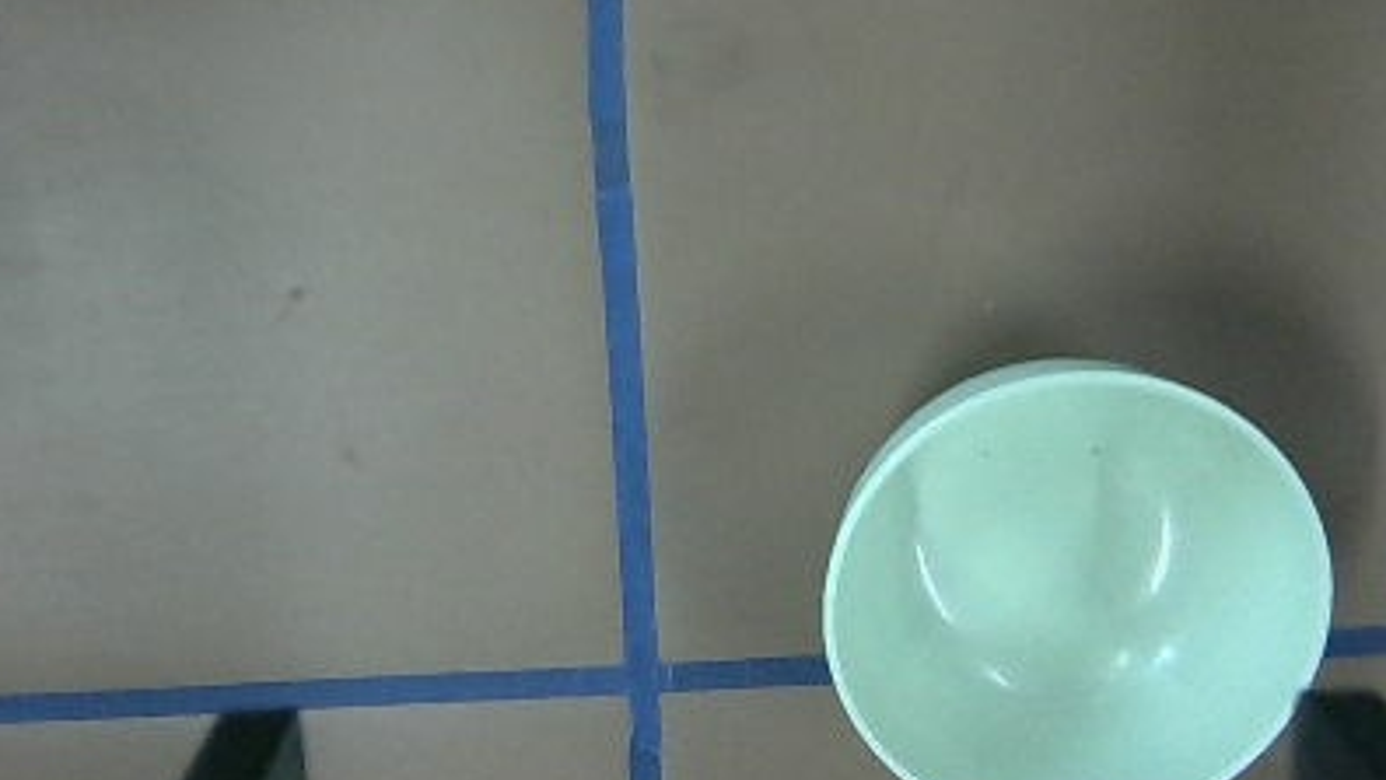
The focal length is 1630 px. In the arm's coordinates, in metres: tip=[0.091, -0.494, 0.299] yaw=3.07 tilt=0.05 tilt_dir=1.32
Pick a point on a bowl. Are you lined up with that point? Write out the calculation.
Bowl: at (1076, 582)
Going straight down, the gripper lands at: (723, 183)
Gap right in the picture ≈ 0.101 m
Gap up in the picture ≈ -0.121 m
Picture right, in the arm's axes = (cos(yaw), sin(yaw)) = (cos(3.07), sin(3.07)) = (-0.997, 0.072)
Picture up, in the arm's axes = (-sin(yaw), cos(yaw)) = (-0.072, -0.997)
Move = gap right * picture right + gap up * picture up = 0.101 * (-0.997, 0.072) + (-0.121) * (-0.072, -0.997) = (-0.092, 0.128) m
New position = tip + move = (0.091, -0.494) + (-0.092, 0.128) = (-0.001, -0.366) m
Distance to move = sqrt((-0.092)^2 + 0.128^2) = 0.158 m
Lined up (within 0.02 m)? 0.158 >= 0.02, so no
